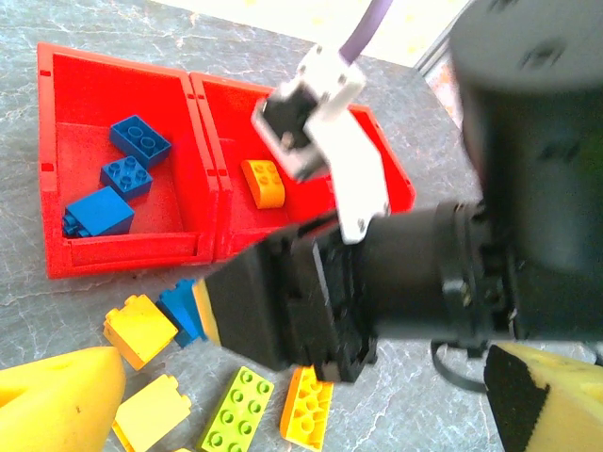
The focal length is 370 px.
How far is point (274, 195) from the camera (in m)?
0.407
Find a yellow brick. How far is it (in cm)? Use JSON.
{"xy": [138, 330], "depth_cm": 26.0}
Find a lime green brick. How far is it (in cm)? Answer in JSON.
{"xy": [231, 428], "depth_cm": 26.6}
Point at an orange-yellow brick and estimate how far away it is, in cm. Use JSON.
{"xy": [304, 416], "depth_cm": 29.3}
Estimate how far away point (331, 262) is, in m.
0.142
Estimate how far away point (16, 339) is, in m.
0.249
